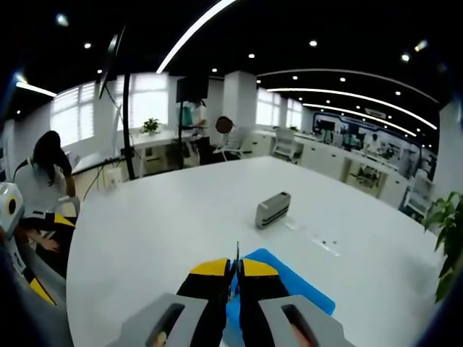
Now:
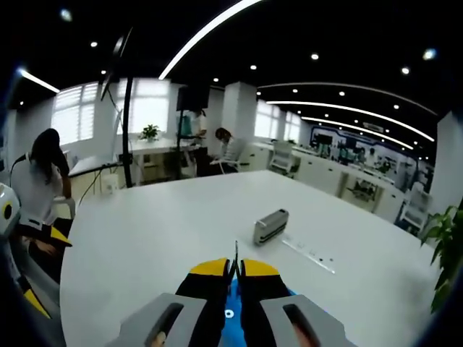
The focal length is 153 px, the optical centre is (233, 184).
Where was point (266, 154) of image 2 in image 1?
[269, 141]
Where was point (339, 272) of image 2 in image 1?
[342, 255]
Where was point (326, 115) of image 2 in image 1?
[328, 101]
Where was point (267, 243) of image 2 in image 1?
[269, 226]
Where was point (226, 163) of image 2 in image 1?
[229, 151]
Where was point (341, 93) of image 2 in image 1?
[342, 79]
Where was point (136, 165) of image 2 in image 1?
[138, 158]
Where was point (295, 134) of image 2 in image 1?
[297, 121]
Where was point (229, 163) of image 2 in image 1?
[232, 151]
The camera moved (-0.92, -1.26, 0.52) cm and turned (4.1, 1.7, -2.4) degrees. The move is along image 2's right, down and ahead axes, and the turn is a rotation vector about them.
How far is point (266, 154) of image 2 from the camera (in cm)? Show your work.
Same point in image 1: (269, 141)
Lens distortion: small
Without the rotation = (269, 141) rotated by (-4.1, -1.7, 2.4) degrees = (265, 154)
Parallax in x = 265 − 266 = -1 px, too small to triangulate
Depth ≈ 314.8 cm
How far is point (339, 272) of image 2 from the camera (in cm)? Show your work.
Same point in image 1: (342, 255)
Lens distortion: too large to triangulate
Depth ≈ 25.8 cm
